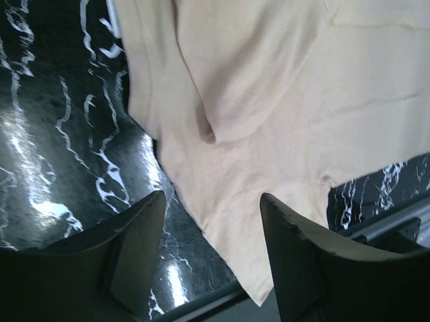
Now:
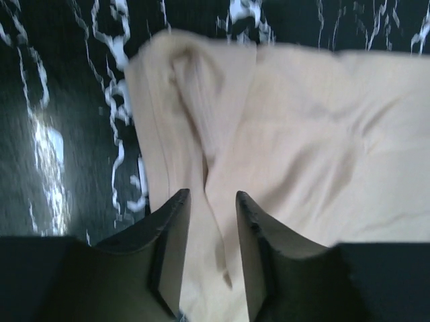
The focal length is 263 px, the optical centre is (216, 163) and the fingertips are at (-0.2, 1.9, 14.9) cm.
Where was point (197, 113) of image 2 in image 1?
out of view
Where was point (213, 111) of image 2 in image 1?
out of view
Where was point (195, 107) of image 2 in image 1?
out of view
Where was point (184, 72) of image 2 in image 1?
out of view
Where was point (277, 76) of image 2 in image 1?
out of view
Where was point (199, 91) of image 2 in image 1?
out of view
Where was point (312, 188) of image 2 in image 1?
[281, 42]
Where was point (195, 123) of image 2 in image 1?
out of view
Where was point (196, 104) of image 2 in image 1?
out of view
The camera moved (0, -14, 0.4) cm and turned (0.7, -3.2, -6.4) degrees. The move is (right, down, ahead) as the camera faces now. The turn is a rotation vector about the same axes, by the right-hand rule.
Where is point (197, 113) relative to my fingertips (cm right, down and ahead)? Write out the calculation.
Match in image 1: out of view, so can't triangulate
Depth by eye ≈ 20.9 cm
Right of the camera = (x − centre x) × depth ÷ focal length = (197 − 216) × 20.9 ÷ 263 = -1.5 cm
Down from the camera = (y − centre y) × depth ÷ focal length = (113 − 163) × 20.9 ÷ 263 = -4.0 cm
From the fingertips = (right, down, depth) − fingertips = (-1.5, -4.0, 20.9) − (-0.2, 1.9, 14.9) = (-1.3, -5.9, 6.0) cm
Between the fingers? no
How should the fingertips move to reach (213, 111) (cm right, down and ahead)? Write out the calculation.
Match in image 1: out of view, so can't triangulate
Depth by eye ≈ 21.3 cm
Right of the camera = (x − centre x) × depth ÷ focal length = (213 − 216) × 21.3 ÷ 263 = -0.2 cm
Down from the camera = (y − centre y) × depth ÷ focal length = (111 − 163) × 21.3 ÷ 263 = -4.2 cm
From the fingertips = (right, down, depth) − fingertips = (-0.2, -4.2, 21.3) − (-0.2, 1.9, 14.9) = (0.0, -6.1, 6.4) cm
Between the fingers? no
